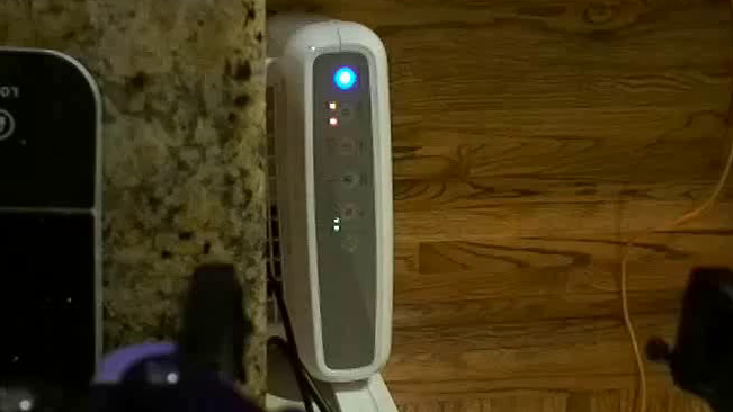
What's the camera's distance to the counter at column 181, row 161?
A. 222 mm
B. 1429 mm
C. 768 mm
D. 413 mm
=> D
Where along the depth axis is the point at column 237, row 91, counting from the camera?
A. 412 mm
B. 851 mm
C. 593 mm
=> A
How far back from the lens is the white appliance at column 356, row 307?
A. 478 mm
B. 998 mm
C. 2085 mm
D. 229 mm
=> B
how far between the white appliance at column 356, row 307 and the counter at column 181, row 161
A. 2418 mm
B. 1213 mm
C. 305 mm
D. 608 mm
=> D
Is it the point at column 455, row 3 or the point at column 730, row 205 that's closer to the camera?
A. the point at column 730, row 205
B. the point at column 455, row 3
=> B
For my depth test, please say which of the point at column 59, row 7 and the point at column 555, row 298 is the farther object.
A. the point at column 59, row 7
B. the point at column 555, row 298
=> B
So how far away from us is the point at column 238, row 91 in this picture?
A. 906 mm
B. 86 mm
C. 188 mm
D. 413 mm
=> D
the depth at the point at column 627, row 369?
A. 1744 mm
B. 1030 mm
C. 609 mm
D. 2952 mm
=> A
